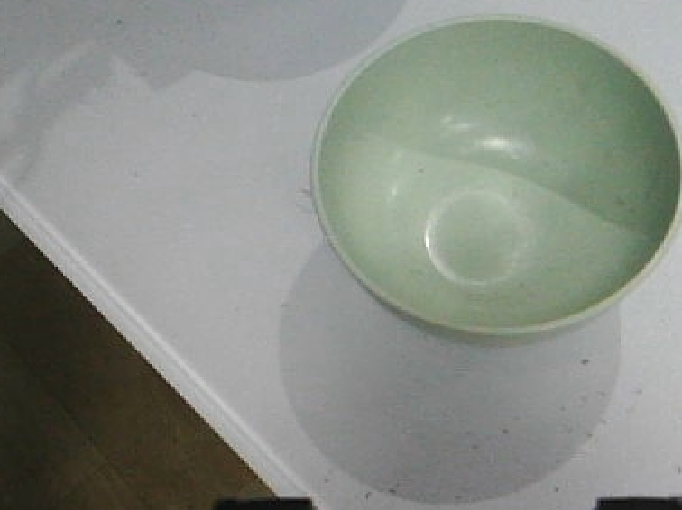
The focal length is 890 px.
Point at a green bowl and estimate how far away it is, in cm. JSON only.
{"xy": [498, 172], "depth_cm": 36.5}
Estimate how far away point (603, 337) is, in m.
0.36
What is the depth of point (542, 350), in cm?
35.4
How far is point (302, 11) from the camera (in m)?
0.42
